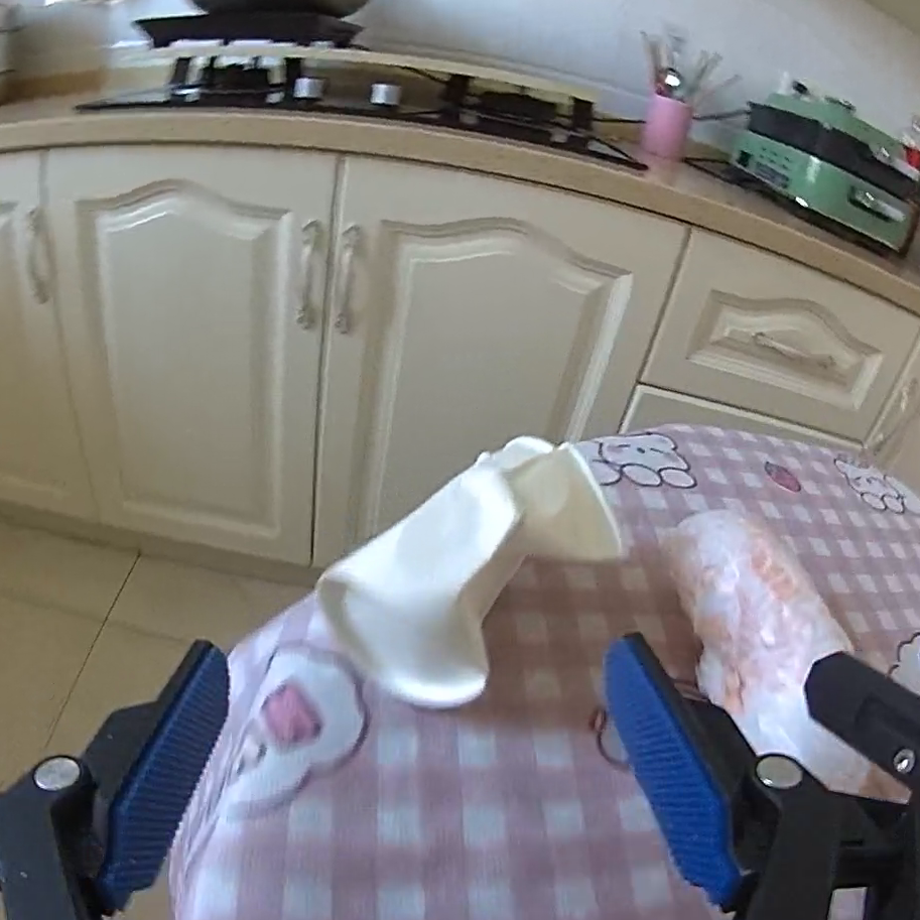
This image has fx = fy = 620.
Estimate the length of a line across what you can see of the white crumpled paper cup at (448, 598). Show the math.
Actual size ≈ 9.5 cm
Opposite edges: (354, 667), (601, 488)
Size in pixels = √((601 - 354)² + (667 - 488)²) = 305 px
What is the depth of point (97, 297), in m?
0.761
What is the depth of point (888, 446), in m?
0.775
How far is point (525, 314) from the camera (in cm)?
73.2
